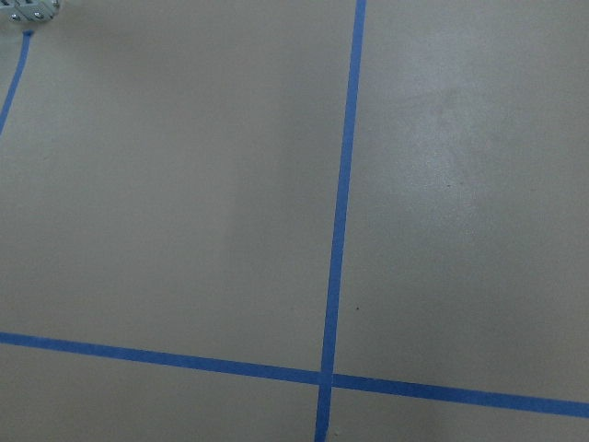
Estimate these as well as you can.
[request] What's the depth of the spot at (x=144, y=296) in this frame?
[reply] The spot at (x=144, y=296) sits about 15.3 in away.
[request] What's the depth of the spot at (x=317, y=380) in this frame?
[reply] The spot at (x=317, y=380) sits about 13.3 in away.
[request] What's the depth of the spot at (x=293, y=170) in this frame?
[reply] The spot at (x=293, y=170) sits about 15.6 in away.
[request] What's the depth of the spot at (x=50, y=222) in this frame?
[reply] The spot at (x=50, y=222) sits about 17.0 in away.
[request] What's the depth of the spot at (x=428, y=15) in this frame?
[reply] The spot at (x=428, y=15) sits about 16.4 in away.
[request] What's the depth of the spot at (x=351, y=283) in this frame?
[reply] The spot at (x=351, y=283) sits about 14.0 in away.
